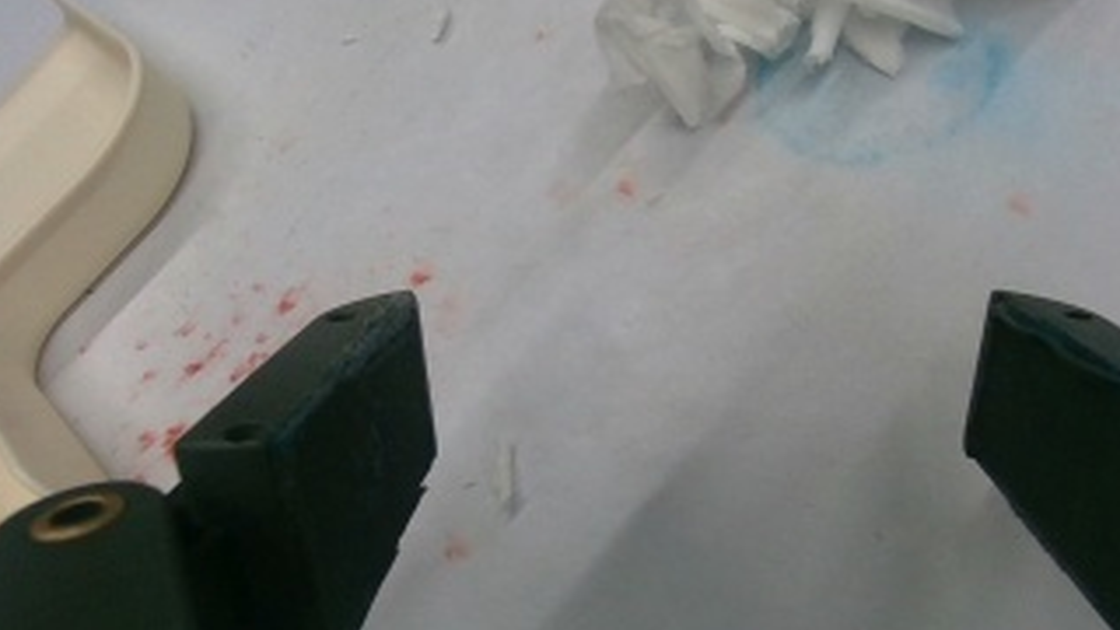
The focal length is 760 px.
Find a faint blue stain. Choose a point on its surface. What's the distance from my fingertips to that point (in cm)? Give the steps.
Where the fingertips would meet: pixel (695, 356), depth ≈ 10.8 cm
Faint blue stain: pixel (848, 117), depth ≈ 14.2 cm
Ahead = object depth - fingertip depth = 14.2 - 10.8 = 3.4 cm
Right of the fingertips ≈ 3.0 cm
Down from the fingertips ≈ -4.6 cm
Total distance = √(ahead² + right² + down²) = √(3.4² + 3.0² + (-4.6)²) = 6.5 cm
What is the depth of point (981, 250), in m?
0.124
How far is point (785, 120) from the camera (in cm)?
14.6
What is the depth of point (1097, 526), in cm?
8.0
